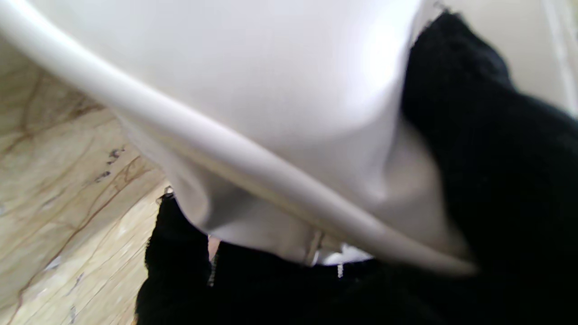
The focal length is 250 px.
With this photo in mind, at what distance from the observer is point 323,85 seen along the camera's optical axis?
6.0 centimetres

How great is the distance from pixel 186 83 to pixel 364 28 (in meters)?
0.045

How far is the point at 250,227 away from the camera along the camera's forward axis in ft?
0.247

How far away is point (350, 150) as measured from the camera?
0.061 metres

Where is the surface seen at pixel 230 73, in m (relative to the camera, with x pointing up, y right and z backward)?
(0.020, -0.014, -0.057)

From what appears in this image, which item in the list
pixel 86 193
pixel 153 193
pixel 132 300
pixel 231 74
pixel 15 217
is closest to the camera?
pixel 231 74

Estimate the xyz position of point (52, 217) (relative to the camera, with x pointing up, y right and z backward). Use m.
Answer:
(-0.024, -0.101, -0.104)

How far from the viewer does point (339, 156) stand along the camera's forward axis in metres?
0.061

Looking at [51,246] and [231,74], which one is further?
[51,246]

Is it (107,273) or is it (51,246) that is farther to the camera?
(107,273)

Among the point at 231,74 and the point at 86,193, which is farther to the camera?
the point at 86,193

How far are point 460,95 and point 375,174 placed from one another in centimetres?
2.9

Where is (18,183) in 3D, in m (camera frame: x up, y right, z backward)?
(-0.008, -0.092, -0.082)

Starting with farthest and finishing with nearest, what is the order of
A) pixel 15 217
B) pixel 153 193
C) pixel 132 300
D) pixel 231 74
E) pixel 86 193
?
pixel 132 300, pixel 153 193, pixel 86 193, pixel 15 217, pixel 231 74

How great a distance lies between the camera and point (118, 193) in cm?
13.3

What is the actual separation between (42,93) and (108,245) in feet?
0.398

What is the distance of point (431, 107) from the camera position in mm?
64

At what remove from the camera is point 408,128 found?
0.067 meters

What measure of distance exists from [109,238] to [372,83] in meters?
0.175

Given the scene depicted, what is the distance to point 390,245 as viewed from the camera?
0.063 meters

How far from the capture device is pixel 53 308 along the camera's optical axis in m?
0.147
